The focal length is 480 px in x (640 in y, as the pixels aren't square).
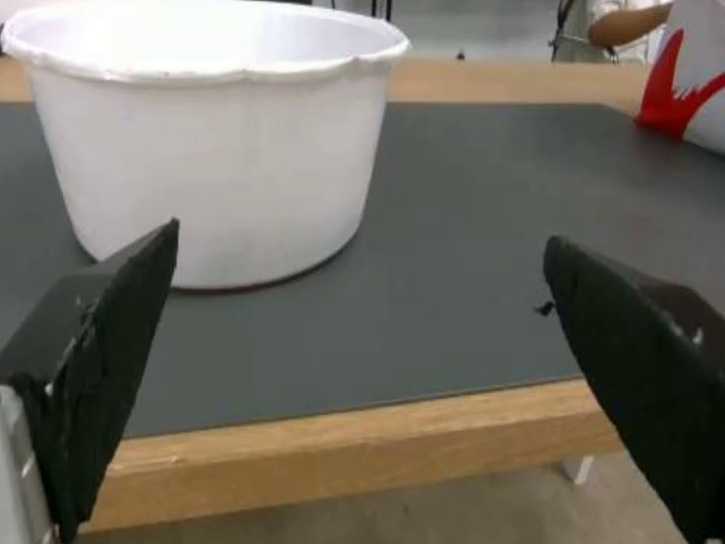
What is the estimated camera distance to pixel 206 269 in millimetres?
249

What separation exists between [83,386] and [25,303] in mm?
191

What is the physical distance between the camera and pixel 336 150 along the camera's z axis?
0.838 ft

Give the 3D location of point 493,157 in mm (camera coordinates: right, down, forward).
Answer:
(122, -82, 458)

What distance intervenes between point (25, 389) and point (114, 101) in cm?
15.5

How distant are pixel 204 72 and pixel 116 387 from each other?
0.435 feet

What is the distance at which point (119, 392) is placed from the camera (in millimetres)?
95

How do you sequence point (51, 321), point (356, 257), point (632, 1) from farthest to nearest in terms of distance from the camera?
point (632, 1) → point (356, 257) → point (51, 321)

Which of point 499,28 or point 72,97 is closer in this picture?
point 72,97

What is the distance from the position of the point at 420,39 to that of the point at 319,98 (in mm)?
2919

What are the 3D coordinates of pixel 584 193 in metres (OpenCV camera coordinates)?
(0.183, -0.049, 0.410)

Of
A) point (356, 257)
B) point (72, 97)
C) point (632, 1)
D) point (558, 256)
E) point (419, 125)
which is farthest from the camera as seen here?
point (632, 1)

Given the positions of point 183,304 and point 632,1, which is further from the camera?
point 632,1

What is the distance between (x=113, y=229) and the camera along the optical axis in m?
0.238

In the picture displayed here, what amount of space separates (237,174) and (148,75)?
5.4 cm

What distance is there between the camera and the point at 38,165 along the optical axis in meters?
0.349

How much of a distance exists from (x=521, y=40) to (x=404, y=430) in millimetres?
3316

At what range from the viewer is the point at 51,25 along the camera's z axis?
0.929 feet

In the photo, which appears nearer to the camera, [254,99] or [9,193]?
[254,99]

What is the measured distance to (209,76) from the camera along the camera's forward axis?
7.75 inches

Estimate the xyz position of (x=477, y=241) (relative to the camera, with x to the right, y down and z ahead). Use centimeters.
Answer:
(7.6, -1.6, 32.7)

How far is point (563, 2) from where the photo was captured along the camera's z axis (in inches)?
86.19

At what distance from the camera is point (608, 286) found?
0.345 feet
